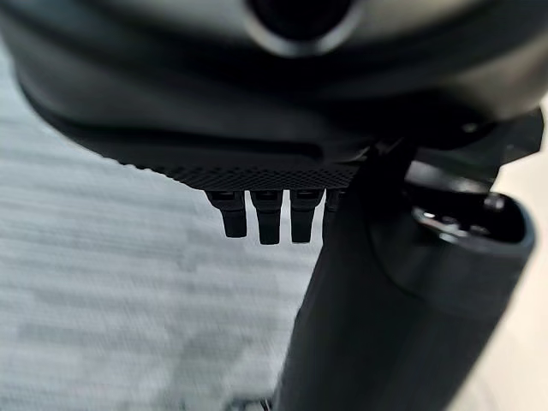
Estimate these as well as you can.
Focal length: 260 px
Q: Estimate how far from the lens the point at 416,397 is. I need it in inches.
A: 3 inches
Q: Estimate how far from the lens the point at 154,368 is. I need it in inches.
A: 21 inches
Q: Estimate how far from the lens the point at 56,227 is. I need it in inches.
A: 24 inches
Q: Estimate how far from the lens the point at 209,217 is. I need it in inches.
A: 26 inches
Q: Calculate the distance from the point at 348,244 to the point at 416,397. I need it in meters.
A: 0.04 meters
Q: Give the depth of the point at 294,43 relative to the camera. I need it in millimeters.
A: 41 millimeters
